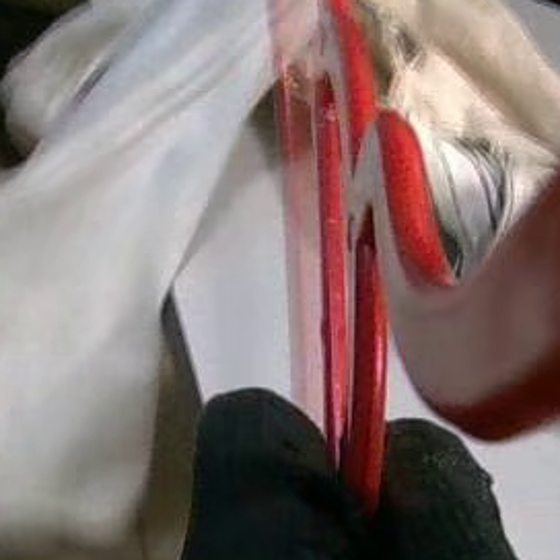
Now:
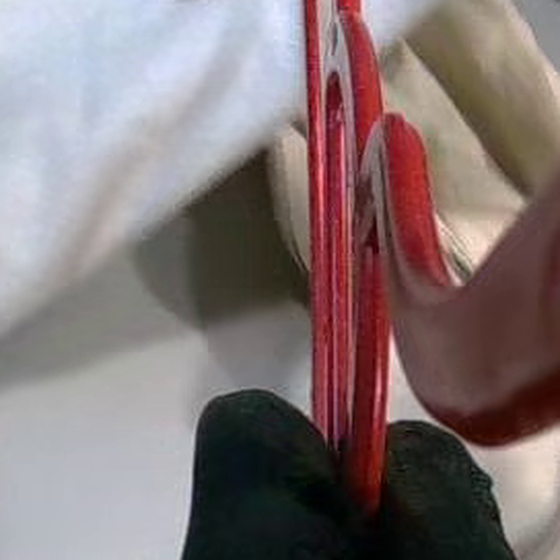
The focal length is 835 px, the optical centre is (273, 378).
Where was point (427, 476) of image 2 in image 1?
on the gripper
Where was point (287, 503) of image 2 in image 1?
on the gripper
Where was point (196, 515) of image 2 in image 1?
on the gripper
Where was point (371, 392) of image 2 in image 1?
on the gripper
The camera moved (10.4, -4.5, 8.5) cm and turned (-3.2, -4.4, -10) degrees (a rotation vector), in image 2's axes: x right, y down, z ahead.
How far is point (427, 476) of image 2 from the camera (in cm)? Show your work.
In image 1: it moves with the camera, so can't triangulate
Depth by eye ≈ 7.8 cm
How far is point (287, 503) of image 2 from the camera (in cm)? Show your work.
In image 1: it moves with the camera, so can't triangulate
Depth by eye ≈ 7.1 cm
